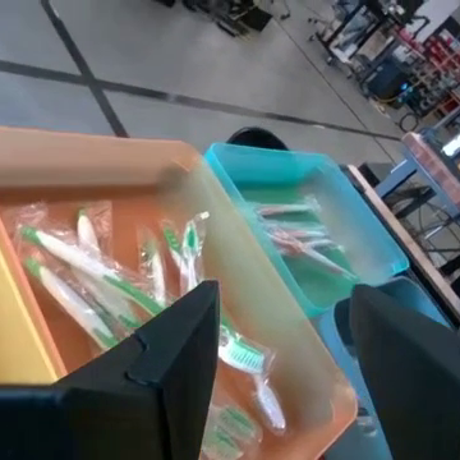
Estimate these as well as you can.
Lining the jaws up with the orange bin near (28, 166) requires a translation of 15.3 centimeters to the left and 0.4 centimeters up.
The orange bin near (28, 166) has a depth from the camera of 27.1 centimeters.
